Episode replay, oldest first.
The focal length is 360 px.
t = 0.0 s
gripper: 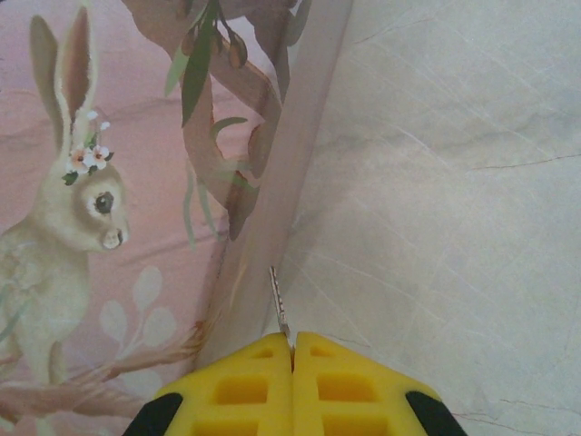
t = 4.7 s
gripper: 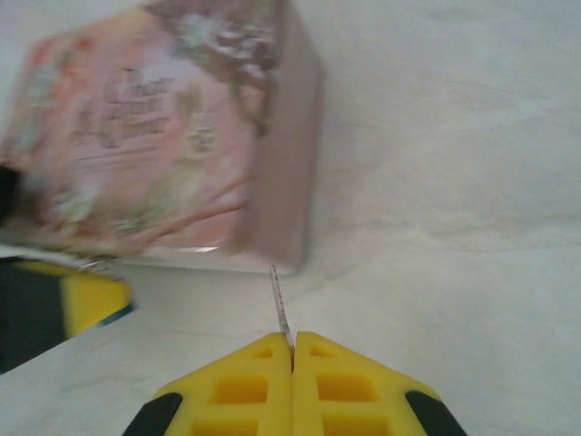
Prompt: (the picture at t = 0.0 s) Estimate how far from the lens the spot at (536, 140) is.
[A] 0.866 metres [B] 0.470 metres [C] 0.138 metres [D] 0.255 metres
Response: C

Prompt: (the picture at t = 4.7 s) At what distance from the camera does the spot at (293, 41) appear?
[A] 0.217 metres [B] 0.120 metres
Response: A

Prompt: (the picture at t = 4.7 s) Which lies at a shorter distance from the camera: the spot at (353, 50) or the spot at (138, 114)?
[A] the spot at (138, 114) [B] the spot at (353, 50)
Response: A

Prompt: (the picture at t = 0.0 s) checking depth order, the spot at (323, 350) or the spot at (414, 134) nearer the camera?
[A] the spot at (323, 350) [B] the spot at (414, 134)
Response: A

